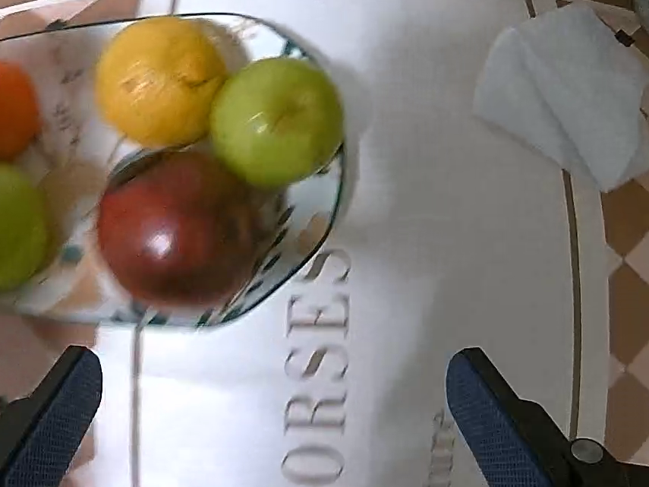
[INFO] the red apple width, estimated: 6 cm
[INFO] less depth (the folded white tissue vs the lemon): the lemon
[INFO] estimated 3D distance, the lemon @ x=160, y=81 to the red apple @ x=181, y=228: 7 cm
